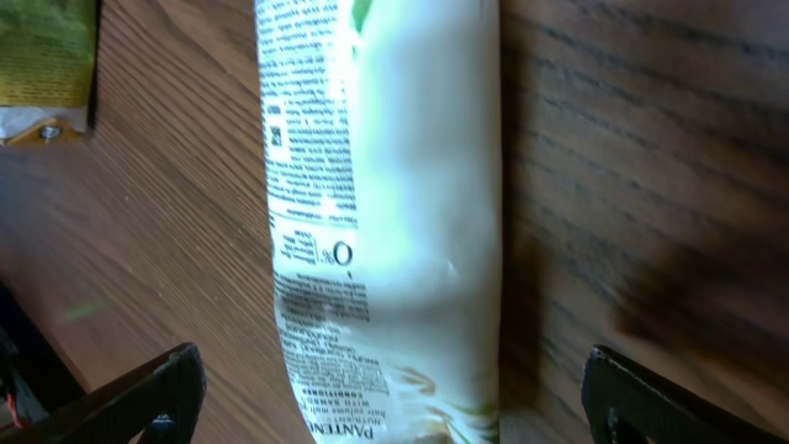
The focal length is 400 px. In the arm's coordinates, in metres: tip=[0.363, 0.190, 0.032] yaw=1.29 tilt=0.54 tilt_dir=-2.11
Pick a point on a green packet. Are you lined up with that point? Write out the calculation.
Green packet: at (47, 26)
Spot straight below the gripper: (395, 361)
Gap right in the image ≈ -0.193 m
Gap up in the image ≈ 0.091 m
Image right, in the arm's axes = (cos(yaw), sin(yaw)) = (cos(1.29), sin(1.29)) = (0.277, 0.961)
Image up, in the arm's axes = (-sin(yaw), cos(yaw)) = (-0.961, 0.277)
Move = gap right × image right + gap up × image up = -0.193 × (0.277, 0.961) + 0.091 × (-0.961, 0.277) = (-0.141, -0.160) m
New position = tip + move = (0.363, 0.190) + (-0.141, -0.160) = (0.222, 0.030) m
Length of the move = √((-0.141)² + (-0.160)²) = 0.213 m
Lined up (within 0.02 m)? 0.213 ≥ 0.02, so no
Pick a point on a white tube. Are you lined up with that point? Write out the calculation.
White tube: at (379, 67)
Spot straight below the gripper: (395, 361)
Gap right in the image ≈ -0.004 m
Gap up in the image ≈ 0.067 m
Image right, in the arm's axes = (cos(yaw), sin(yaw)) = (cos(1.29), sin(1.29)) = (0.277, 0.961)
Image up, in the arm's axes = (-sin(yaw), cos(yaw)) = (-0.961, 0.277)
Move = gap right × image right + gap up × image up = -0.004 × (0.277, 0.961) + 0.067 × (-0.961, 0.277) = (-0.065, 0.015) m
New position = tip + move = (0.363, 0.190) + (-0.065, 0.015) = (0.298, 0.205) m
Length of the move = √((-0.065)² + 0.015²) = 0.067 m
Lined up (within 0.02 m)? 0.067 ≥ 0.02, so no
